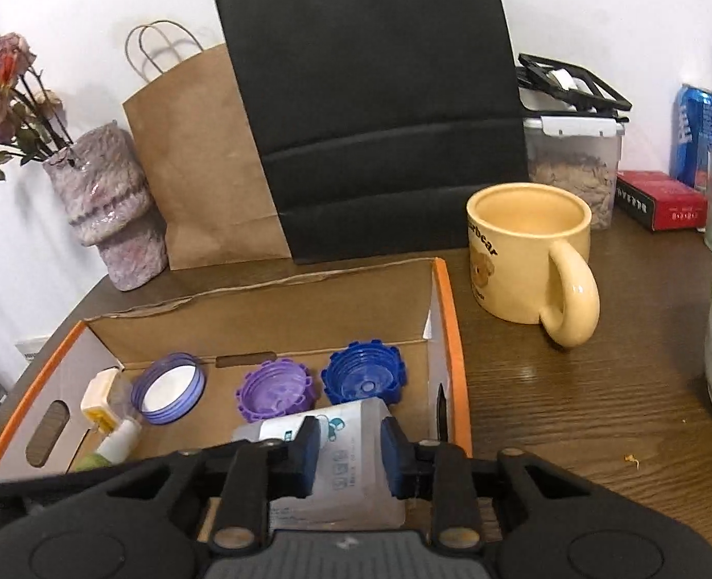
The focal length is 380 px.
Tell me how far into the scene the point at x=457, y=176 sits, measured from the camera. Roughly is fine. 34 centimeters
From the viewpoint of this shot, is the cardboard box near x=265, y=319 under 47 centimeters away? yes
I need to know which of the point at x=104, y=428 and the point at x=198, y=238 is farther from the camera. the point at x=198, y=238
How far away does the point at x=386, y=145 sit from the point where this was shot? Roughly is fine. 34 centimeters
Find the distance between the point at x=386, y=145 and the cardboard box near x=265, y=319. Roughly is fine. 19 centimeters
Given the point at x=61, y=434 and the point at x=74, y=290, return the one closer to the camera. the point at x=61, y=434
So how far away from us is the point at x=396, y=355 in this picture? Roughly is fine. 24 centimeters
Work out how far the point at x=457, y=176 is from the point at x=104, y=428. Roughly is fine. 38 centimeters
